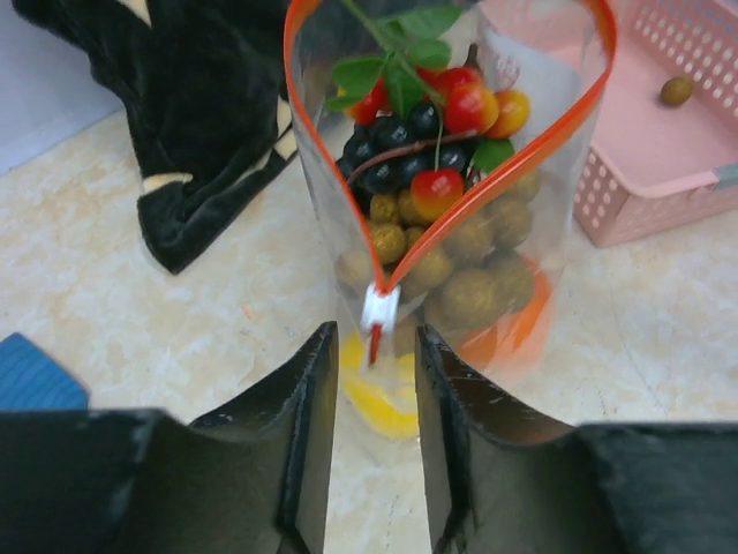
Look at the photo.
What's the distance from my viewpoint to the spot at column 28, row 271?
Roughly 426 millimetres.
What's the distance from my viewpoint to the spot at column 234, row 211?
Roughly 435 millimetres.
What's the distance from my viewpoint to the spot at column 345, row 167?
Roughly 234 millimetres.
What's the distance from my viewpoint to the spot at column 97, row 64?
Roughly 412 millimetres.
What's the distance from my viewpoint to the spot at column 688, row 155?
Roughly 429 millimetres.
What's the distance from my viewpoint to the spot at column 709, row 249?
Roughly 378 millimetres.
